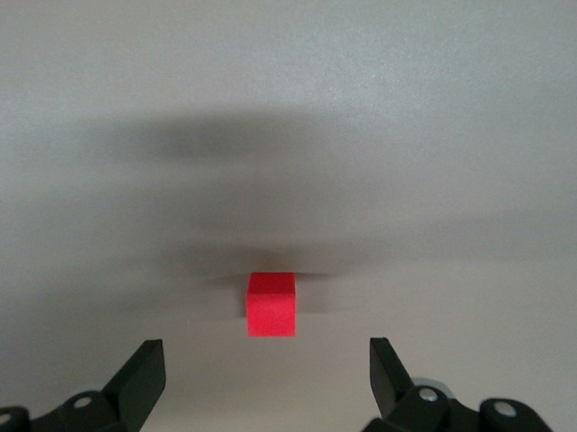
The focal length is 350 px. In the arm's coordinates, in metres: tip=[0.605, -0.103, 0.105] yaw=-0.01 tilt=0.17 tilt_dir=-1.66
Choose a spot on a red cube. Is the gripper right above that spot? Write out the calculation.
Red cube: at (271, 294)
Going straight down, the gripper lands at: (276, 254)
Error right in the image ~ -0.003 m
Error up in the image ~ -0.017 m
Image right, in the arm's axes = (cos(yaw), sin(yaw)) = (cos(-0.01), sin(-0.01)) = (1.000, -0.010)
Image up, in the arm's axes = (-sin(yaw), cos(yaw)) = (0.010, 1.000)
Move = error right * image right + error up * image up = -0.003 * (1.000, -0.010) + (-0.017) * (0.010, 1.000) = (-0.003, -0.017) m
Target = tip + move = (0.605, -0.103) + (-0.003, -0.017) = (0.602, -0.120) m
Distance to move = sqrt((-0.003)**2 + (-0.017)**2) = 0.017 m
Lined up (within 0.02 m)? 0.017 < 0.02, so yes
